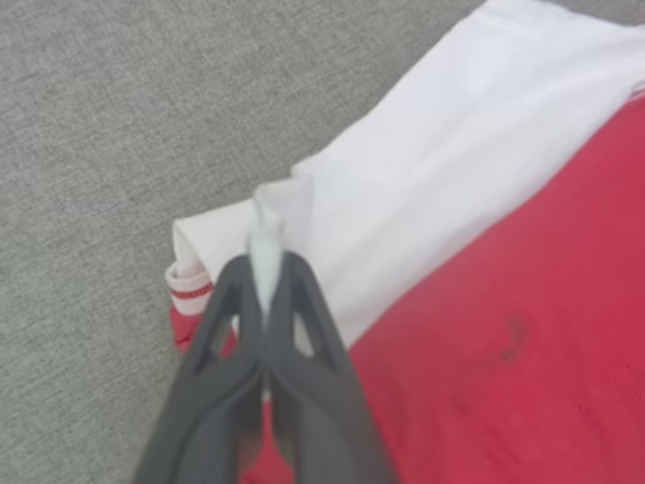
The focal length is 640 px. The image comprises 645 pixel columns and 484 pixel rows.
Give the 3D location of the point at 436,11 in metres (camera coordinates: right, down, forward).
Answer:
(0.042, -0.085, 0.237)

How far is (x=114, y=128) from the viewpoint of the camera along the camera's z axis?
0.21m

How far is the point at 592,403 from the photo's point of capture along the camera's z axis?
19.8 cm

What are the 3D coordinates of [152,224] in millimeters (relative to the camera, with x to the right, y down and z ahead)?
(-53, -6, 200)

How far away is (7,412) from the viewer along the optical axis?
17.9cm

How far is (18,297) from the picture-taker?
0.619 ft

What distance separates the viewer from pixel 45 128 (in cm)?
20.7

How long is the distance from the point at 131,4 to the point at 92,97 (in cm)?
4.0

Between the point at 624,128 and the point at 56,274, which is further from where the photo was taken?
the point at 624,128

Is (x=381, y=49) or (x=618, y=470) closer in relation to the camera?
(x=618, y=470)

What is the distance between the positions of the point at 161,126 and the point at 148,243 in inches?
1.62

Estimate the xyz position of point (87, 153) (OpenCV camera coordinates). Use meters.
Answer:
(-0.076, -0.029, 0.205)

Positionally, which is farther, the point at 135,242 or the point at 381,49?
the point at 381,49

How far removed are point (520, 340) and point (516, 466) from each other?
37 millimetres

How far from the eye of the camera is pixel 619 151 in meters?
0.23

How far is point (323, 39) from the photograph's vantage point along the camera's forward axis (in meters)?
0.23

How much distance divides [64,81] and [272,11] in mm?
77

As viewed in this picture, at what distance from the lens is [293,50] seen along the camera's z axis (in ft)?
0.74

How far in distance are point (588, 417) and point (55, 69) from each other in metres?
0.20

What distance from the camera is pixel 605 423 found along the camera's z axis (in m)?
0.20

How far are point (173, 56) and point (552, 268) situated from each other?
0.475ft
